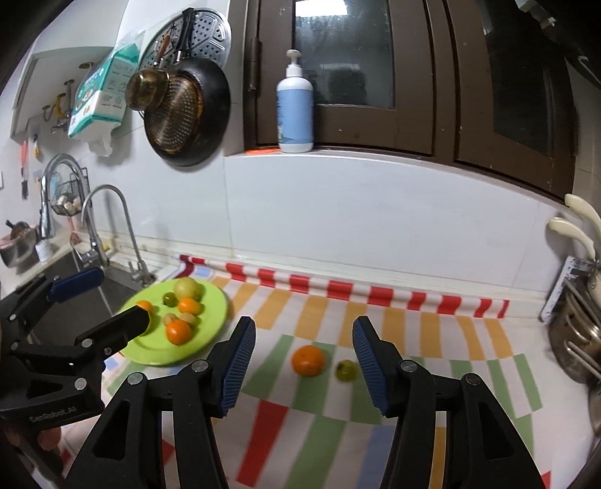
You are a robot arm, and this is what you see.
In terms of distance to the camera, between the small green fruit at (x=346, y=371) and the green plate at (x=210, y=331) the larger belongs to the green plate.
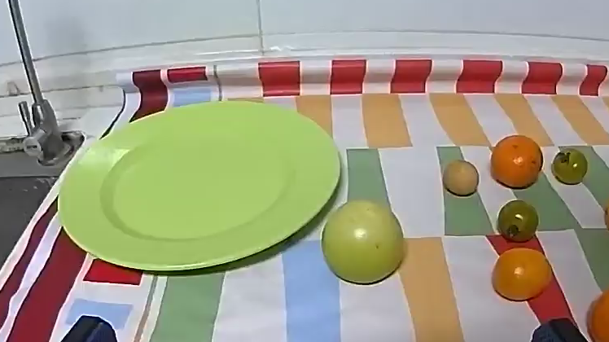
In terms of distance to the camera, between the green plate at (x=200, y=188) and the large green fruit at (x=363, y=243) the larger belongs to the green plate.
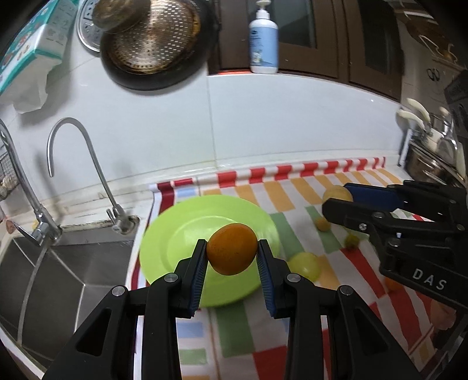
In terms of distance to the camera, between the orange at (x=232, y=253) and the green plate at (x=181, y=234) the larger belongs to the green plate.
